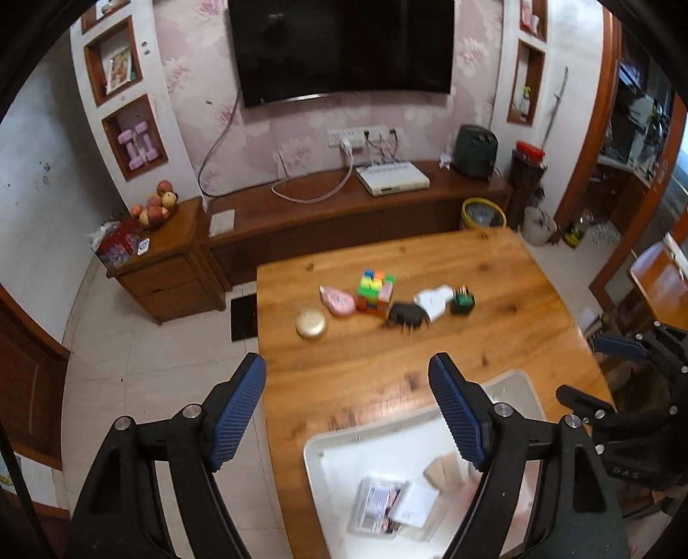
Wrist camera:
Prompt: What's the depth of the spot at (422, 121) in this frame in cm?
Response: 125 cm

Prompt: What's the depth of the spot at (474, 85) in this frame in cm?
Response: 108 cm

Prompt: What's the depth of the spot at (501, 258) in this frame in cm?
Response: 54 cm

